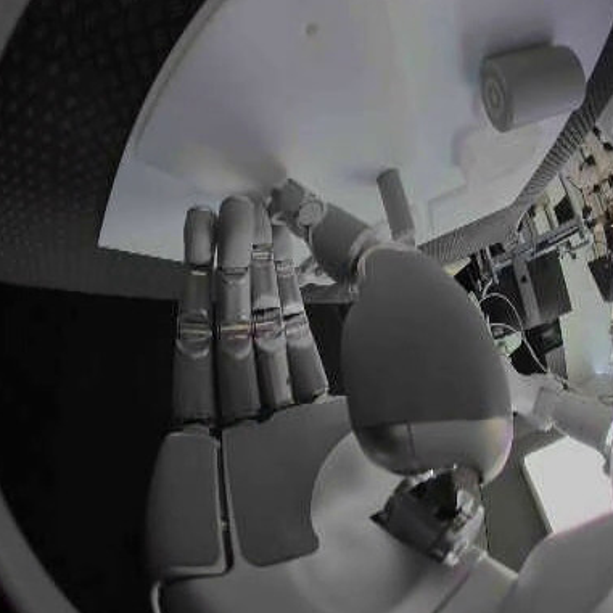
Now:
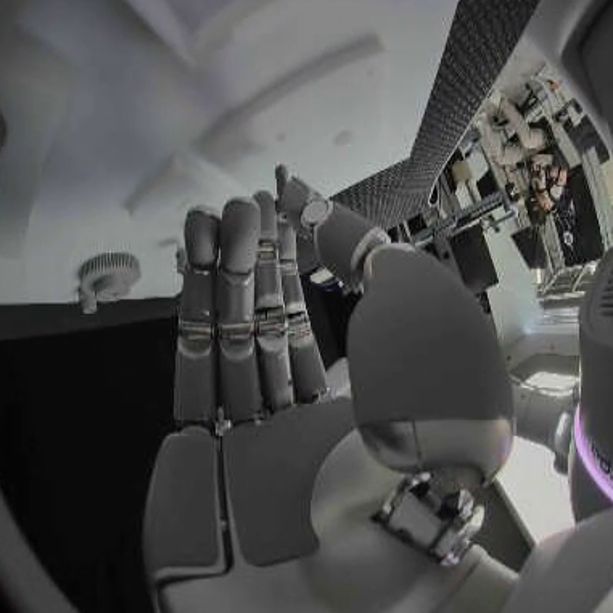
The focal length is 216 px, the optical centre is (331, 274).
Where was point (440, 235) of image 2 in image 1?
[519, 259]
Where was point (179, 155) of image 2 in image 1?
[420, 206]
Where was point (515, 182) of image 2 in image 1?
[592, 206]
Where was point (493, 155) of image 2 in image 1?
[570, 176]
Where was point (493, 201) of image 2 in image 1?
[570, 228]
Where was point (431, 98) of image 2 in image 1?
[530, 176]
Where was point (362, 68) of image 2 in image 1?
[506, 176]
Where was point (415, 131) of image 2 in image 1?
[518, 192]
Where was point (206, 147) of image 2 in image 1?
[433, 204]
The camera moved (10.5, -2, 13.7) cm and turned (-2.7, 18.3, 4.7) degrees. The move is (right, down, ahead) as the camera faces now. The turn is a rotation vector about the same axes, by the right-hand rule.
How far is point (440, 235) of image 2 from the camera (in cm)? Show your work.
Same point in image 1: (519, 259)
Lens distortion: too large to triangulate
Depth ≈ 114.2 cm
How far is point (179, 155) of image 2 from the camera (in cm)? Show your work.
Same point in image 1: (420, 206)
Lens distortion: too large to triangulate
Depth ≈ 9.8 cm
